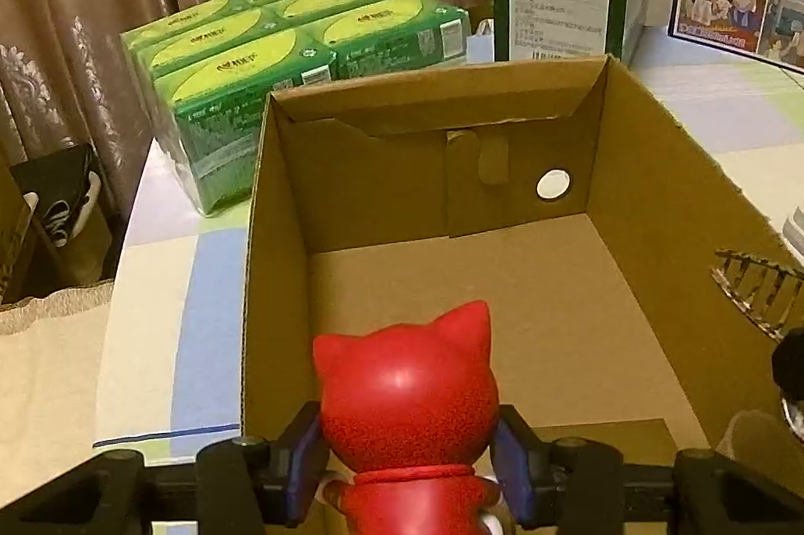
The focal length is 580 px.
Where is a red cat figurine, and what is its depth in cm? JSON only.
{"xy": [408, 413], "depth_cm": 12.6}
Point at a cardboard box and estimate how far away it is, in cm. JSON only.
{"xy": [398, 202], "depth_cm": 38.1}
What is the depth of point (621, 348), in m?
0.332
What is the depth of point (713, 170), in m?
0.246
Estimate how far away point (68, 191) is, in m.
1.261
